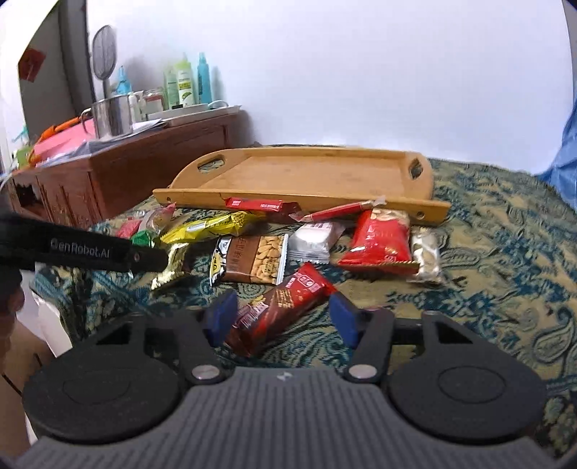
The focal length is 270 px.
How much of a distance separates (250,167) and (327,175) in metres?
0.149

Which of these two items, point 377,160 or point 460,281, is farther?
point 377,160

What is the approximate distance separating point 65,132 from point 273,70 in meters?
0.605

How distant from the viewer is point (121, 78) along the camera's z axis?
1.943 ft

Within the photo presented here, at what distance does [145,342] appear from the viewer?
0.067 m

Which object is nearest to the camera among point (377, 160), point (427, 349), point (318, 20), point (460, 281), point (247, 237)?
point (427, 349)

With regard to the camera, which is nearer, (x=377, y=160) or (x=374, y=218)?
(x=374, y=218)

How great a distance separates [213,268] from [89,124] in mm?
507

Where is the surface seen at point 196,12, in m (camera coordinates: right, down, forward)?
(-0.305, -0.742, 0.658)

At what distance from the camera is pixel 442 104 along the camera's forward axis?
0.548 m

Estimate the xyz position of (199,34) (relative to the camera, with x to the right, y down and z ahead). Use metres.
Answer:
(-0.292, -0.660, 0.699)

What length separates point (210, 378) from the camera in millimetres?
54

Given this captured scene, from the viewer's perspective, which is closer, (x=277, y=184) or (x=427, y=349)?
(x=427, y=349)

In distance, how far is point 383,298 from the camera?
181 millimetres

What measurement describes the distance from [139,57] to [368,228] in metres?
1.149

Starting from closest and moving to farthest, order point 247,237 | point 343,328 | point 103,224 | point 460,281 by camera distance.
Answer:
point 343,328, point 460,281, point 247,237, point 103,224

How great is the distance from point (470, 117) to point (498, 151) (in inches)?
4.76

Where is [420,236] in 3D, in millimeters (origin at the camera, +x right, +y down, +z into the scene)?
(118, 6, 215)

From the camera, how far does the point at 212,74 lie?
0.758 metres

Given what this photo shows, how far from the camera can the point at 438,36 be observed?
0.463 metres

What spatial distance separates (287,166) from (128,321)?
0.402m

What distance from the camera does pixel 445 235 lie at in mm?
236

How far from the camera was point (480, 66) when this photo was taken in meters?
0.450
